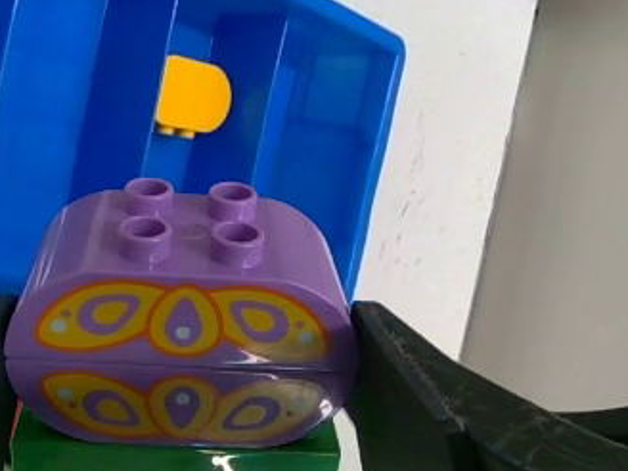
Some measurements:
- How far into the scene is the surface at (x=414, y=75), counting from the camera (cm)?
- roughly 65.4 centimeters
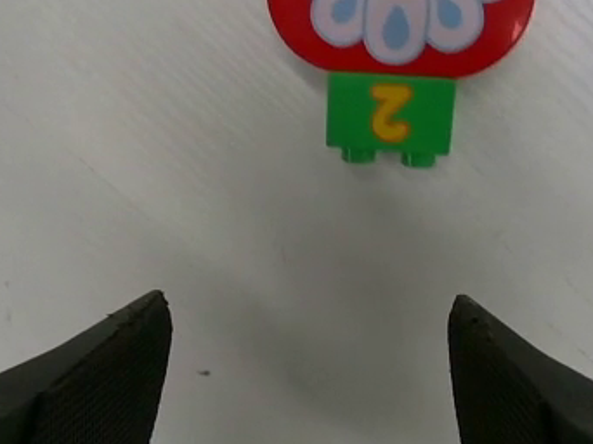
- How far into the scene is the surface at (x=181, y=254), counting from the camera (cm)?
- roughly 22.9 centimeters
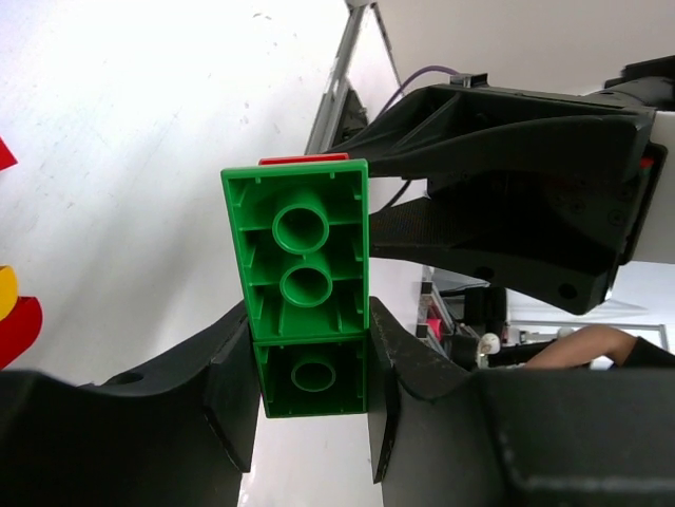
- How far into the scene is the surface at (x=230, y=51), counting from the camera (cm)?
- roughly 39.0 centimeters
